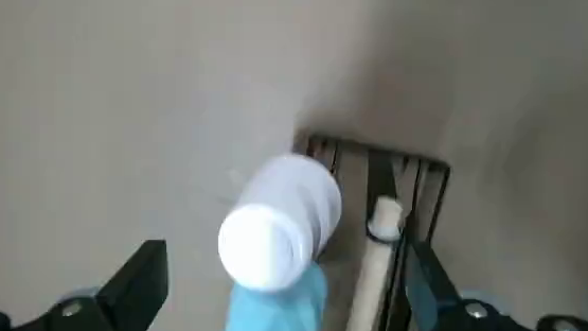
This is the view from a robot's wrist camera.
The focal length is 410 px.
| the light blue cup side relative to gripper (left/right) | Left. |
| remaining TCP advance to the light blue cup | 9.4 centimeters. |
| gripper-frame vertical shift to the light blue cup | 9.8 centimeters down. |
